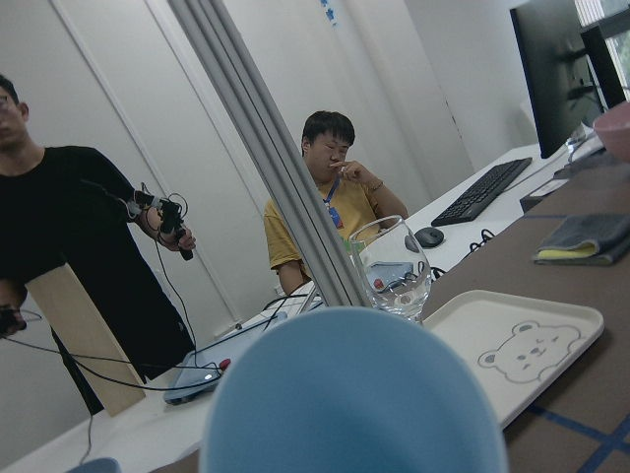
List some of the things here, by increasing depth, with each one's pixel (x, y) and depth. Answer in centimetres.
- white bear tray: [516, 347]; 48.4 cm
- gray yellow cloth: [592, 238]; 56.4 cm
- aluminum profile post: [209, 27]; 57.4 cm
- wooden board: [64, 302]; 108.4 cm
- black computer mouse: [427, 236]; 111.7 cm
- black keyboard: [485, 189]; 119.1 cm

